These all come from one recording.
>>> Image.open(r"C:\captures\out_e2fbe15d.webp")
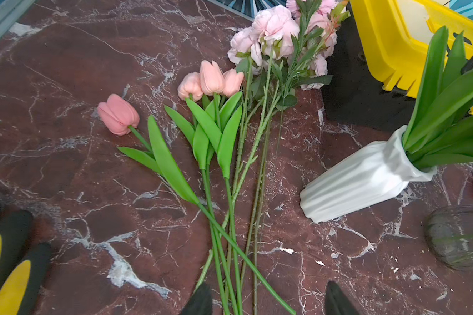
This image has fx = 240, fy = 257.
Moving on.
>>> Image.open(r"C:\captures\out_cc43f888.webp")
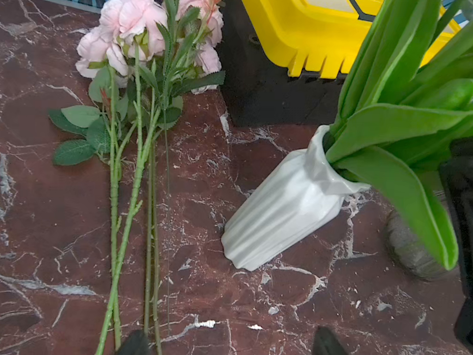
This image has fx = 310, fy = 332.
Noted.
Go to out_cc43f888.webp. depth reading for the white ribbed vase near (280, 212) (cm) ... 25
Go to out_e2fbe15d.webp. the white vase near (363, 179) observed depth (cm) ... 25
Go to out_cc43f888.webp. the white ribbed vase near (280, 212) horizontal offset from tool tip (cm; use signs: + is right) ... 4
